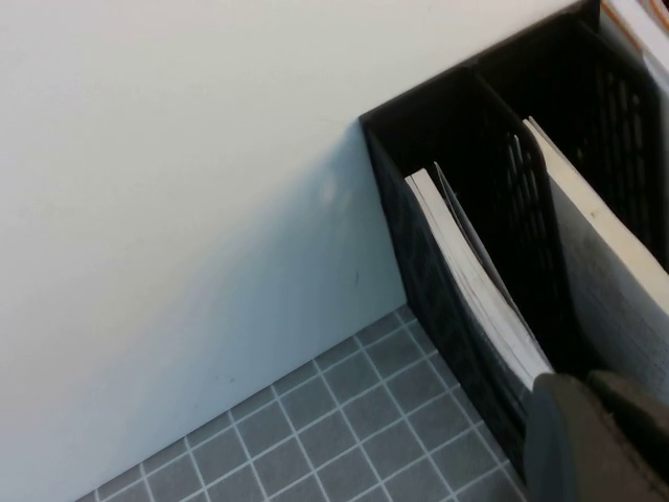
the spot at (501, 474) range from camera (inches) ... 22.4
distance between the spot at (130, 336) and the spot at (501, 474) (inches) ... 13.6
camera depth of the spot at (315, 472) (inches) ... 23.8
